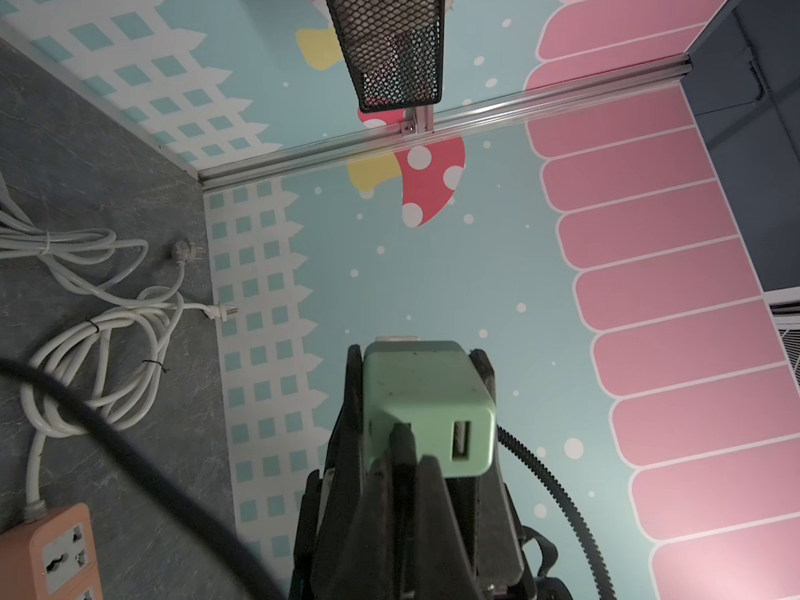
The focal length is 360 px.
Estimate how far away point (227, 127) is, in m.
0.615
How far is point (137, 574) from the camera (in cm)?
37.8
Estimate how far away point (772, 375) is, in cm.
58.2
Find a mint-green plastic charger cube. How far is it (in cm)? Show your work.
Location: (427, 407)
Endpoints: (363, 408), (495, 410)
Size in pixels = √((495 - 363)² + (410 - 408)²) = 132 px
Actual size ≈ 4.1 cm
Depth = focal length · actual size / size in pixels = 360 · 4.1 / 132 = 11.2 cm
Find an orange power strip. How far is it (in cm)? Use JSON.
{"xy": [47, 558], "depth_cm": 27.4}
